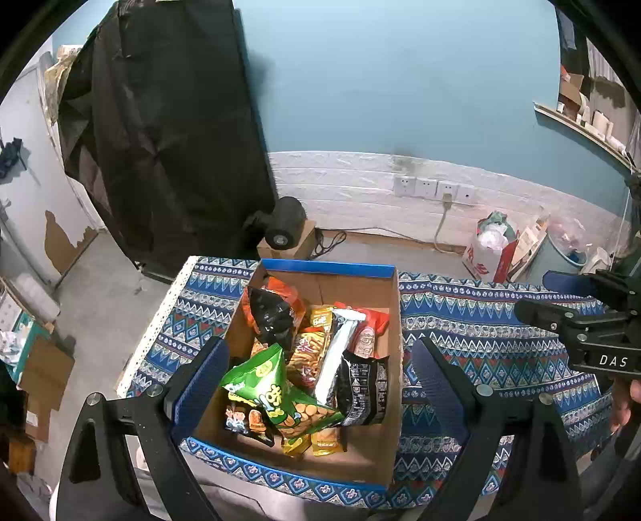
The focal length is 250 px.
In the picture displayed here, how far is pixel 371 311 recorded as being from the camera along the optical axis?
38.0cm

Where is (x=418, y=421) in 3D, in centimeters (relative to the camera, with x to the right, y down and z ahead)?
(14.2, 21.6, 28.4)

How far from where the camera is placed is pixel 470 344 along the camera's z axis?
0.363 meters

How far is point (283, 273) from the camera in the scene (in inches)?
16.58

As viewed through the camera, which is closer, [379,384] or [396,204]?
[379,384]

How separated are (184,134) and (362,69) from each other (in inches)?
22.59

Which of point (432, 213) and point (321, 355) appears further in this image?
point (432, 213)

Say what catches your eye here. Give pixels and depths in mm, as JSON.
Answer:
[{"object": "large black cover", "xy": [160, 132], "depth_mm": 433}, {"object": "blue patterned cloth", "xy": [473, 321], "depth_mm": 391}, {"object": "open cardboard box", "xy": [353, 453], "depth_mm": 271}]

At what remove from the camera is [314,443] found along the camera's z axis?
0.885 ft

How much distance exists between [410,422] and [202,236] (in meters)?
0.698

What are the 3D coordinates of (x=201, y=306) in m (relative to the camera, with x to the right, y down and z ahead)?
(-0.257, 0.079, 0.490)

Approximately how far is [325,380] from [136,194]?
0.663 meters

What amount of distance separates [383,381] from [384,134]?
2.550ft

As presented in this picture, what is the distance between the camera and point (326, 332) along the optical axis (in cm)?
33.9

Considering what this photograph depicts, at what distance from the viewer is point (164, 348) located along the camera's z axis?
41.8 cm

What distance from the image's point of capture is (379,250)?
1.058 metres

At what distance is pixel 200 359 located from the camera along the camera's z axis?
86mm

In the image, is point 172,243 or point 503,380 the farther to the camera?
point 172,243
